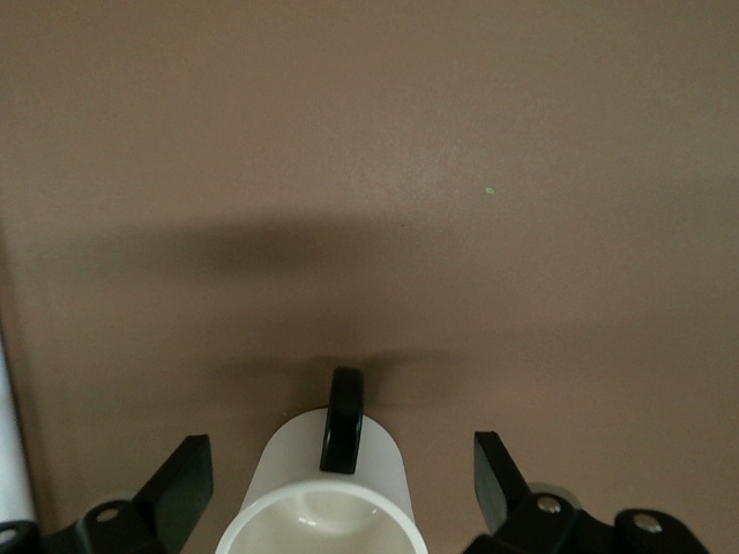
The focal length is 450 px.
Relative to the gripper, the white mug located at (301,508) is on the left.
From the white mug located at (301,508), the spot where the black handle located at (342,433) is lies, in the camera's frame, 3 cm right, 7 cm up and 7 cm back.
